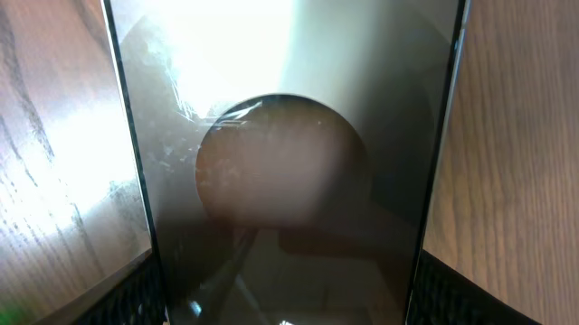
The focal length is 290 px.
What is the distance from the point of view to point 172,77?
0.215 ft

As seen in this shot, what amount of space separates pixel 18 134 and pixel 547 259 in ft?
1.473

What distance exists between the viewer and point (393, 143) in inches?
2.78

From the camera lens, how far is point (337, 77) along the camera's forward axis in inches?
2.60

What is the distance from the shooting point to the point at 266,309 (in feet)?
0.275

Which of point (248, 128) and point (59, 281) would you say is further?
point (59, 281)

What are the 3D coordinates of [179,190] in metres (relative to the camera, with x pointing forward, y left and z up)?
(0.073, 0.028, -0.007)

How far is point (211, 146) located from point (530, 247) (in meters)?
0.330

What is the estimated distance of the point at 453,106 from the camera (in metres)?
0.233

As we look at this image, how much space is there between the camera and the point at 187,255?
7.9 centimetres

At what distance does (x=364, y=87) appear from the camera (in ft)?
0.219

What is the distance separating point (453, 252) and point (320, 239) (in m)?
0.238

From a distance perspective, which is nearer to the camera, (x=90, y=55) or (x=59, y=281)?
(x=90, y=55)

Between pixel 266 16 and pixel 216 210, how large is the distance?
0.047 meters

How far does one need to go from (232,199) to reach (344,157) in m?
0.030

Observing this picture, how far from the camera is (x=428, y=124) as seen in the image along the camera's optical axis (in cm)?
6.8

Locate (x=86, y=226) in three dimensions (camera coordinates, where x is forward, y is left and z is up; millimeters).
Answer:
(208, 148, -45)

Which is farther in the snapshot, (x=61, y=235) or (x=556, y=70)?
(x=556, y=70)

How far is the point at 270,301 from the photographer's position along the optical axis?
8.3 centimetres

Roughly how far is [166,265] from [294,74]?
6.1 cm

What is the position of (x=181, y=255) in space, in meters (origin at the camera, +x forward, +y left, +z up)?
(0.079, 0.030, -0.025)

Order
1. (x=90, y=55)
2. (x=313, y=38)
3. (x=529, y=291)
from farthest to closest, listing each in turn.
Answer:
(x=529, y=291) → (x=90, y=55) → (x=313, y=38)

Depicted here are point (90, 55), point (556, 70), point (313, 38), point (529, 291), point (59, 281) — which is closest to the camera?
point (313, 38)
